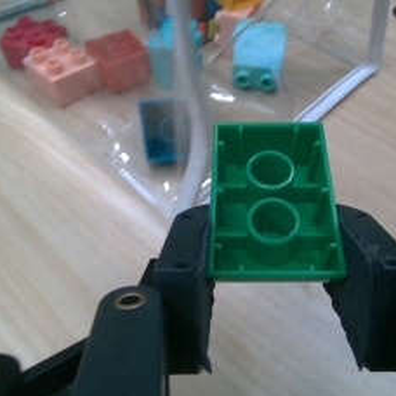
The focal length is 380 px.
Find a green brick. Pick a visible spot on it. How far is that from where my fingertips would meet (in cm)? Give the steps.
Where the fingertips would meet: pixel (269, 231), depth ≈ 11.2 cm
Green brick: pixel (271, 204), depth ≈ 9.4 cm
Ahead = object depth − fingertip depth = 9.4 − 11.2 = -1.8 cm
Right of the fingertips ≈ -0.1 cm
Down from the fingertips ≈ -0.8 cm
Distance = √(ahead² + right² + down²) = √((-1.8)² + (-0.1)² + (-0.8)²) = 2.0 cm
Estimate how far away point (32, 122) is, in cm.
22.2
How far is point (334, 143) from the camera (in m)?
0.230
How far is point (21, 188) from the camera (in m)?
0.193
